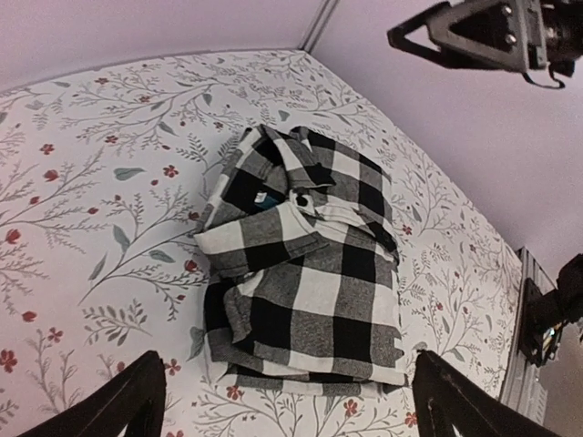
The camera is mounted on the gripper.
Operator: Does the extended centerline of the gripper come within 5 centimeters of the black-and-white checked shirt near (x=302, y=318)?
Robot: No
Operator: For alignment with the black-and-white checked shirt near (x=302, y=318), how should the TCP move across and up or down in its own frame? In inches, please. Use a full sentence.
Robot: The alignment correction needed for the black-and-white checked shirt near (x=302, y=318) in the gripper frame is 0.4 inches to the right and 3.3 inches down.
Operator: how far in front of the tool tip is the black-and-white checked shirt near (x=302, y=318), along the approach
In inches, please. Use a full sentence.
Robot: Along where the gripper points, the separation between its tips and the black-and-white checked shirt near (x=302, y=318) is 4.4 inches.
